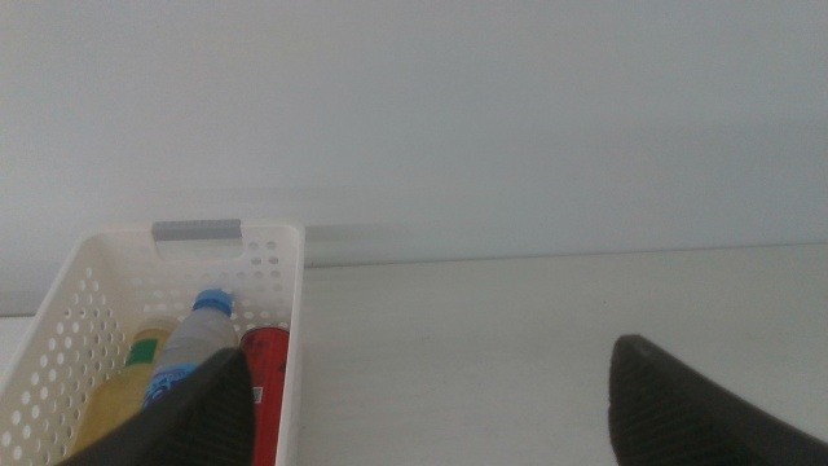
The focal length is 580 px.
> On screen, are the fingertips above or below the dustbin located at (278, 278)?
below
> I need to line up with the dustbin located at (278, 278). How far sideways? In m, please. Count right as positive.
-0.127
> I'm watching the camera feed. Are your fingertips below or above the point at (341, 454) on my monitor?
above
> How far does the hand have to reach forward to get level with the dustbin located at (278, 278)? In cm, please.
38.6
